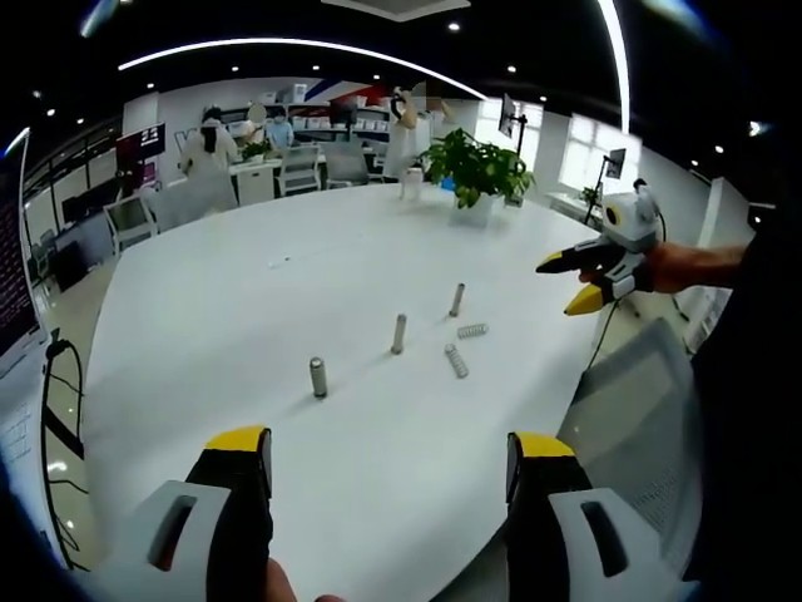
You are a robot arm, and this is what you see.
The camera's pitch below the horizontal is 34 deg.
